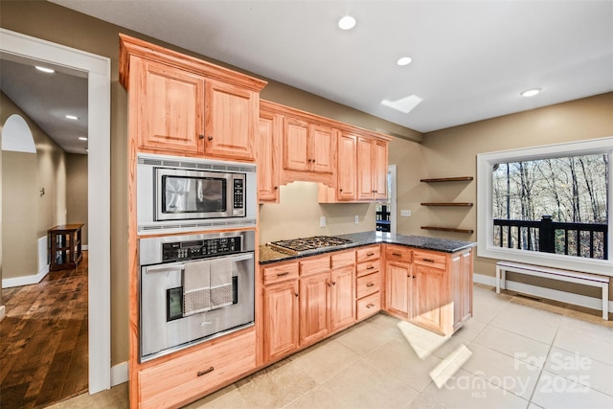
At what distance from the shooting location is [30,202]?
4469 millimetres

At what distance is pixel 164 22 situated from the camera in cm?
207

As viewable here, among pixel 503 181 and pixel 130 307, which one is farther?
pixel 503 181

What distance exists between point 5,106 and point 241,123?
3.73m

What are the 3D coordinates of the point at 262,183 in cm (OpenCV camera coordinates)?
(-42, -21, 254)

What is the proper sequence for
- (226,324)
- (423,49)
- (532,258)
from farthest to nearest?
(532,258), (423,49), (226,324)

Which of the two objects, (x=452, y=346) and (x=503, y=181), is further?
(x=503, y=181)

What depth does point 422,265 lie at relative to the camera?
291 centimetres

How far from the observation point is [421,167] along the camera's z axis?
211 inches

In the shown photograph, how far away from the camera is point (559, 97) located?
349 cm

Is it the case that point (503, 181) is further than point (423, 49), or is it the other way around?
point (503, 181)

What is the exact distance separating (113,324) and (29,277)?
3.96m

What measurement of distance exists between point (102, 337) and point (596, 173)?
6.43m

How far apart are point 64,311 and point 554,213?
746 centimetres

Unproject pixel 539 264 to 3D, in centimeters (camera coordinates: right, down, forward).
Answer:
(352, 91, 395)

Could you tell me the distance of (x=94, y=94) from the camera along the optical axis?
2.00 meters

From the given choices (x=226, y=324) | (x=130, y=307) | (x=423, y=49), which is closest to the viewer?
(x=130, y=307)

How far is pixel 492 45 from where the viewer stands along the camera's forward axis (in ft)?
7.66

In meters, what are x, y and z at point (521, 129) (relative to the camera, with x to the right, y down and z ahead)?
(3.34, -1.16, 4.06)

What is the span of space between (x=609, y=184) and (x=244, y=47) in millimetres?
4772

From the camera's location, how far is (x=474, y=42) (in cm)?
229

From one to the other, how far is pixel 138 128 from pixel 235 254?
1.07m

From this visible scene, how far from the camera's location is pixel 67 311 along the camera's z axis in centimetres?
338
